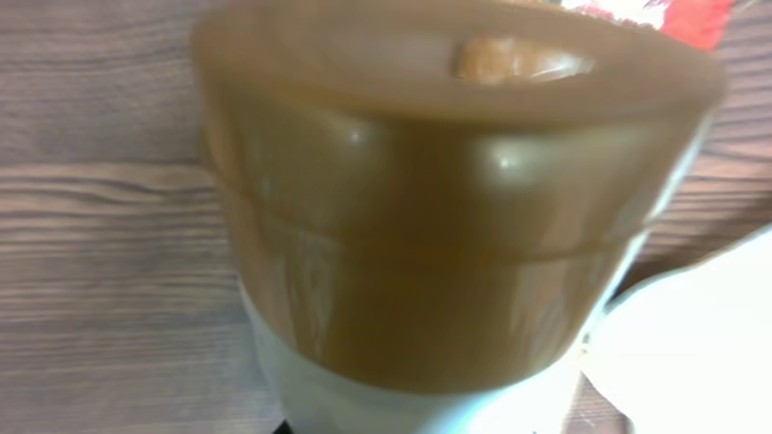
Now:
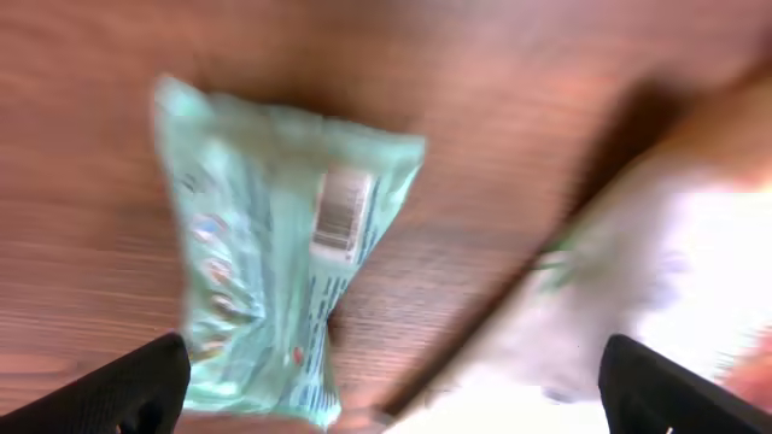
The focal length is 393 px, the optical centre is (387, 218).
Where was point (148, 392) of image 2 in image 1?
on the gripper
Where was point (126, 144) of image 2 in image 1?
[149, 265]
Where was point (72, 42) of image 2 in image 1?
[99, 188]
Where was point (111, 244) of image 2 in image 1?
[137, 353]
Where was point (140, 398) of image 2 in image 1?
on the gripper
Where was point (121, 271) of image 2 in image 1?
[147, 377]
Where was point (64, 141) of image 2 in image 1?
[91, 270]
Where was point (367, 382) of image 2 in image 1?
out of view
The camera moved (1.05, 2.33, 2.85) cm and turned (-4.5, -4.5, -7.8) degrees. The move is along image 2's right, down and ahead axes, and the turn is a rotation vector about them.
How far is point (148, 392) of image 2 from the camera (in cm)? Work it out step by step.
Match in image 1: it moves with the camera, so can't triangulate
Depth ≈ 8.0 cm
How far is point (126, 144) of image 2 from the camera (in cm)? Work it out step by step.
Match in image 1: (149, 265)
Lens distortion: small
Without the rotation = (149, 265) rotated by (4.5, 4.5, 7.8) degrees = (188, 204)
Shift in x = 188 − 126 = 62 px
Pixels from centre = 188 − 387 = -199 px
Depth = (focal length × move right − pixels from centre × move ahead) ÷ shift = (393 × 1.05 − (-199) × 2.85) ÷ 62 = (412.65 − (-567.15)) ÷ 62 = 979.8 ÷ 62 = 15.8 cm
